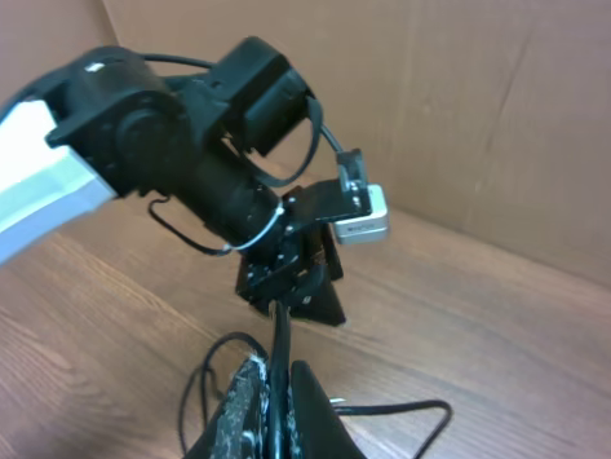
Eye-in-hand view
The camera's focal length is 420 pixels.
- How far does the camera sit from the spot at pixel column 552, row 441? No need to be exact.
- 0.53 meters
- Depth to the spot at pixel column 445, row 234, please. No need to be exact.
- 0.75 meters
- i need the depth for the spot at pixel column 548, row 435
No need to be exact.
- 0.54 meters
